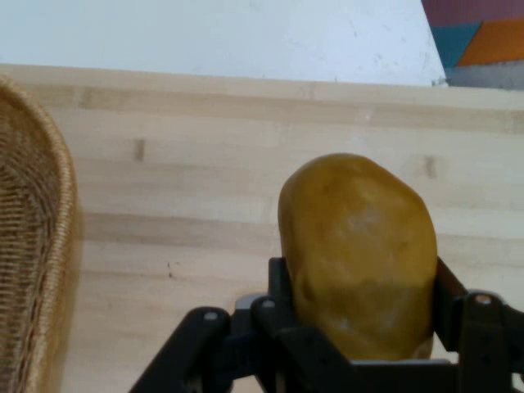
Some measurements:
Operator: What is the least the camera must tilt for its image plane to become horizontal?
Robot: ~23°
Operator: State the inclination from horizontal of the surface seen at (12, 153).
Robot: ~50°
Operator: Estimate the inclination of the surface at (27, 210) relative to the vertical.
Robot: ~87°
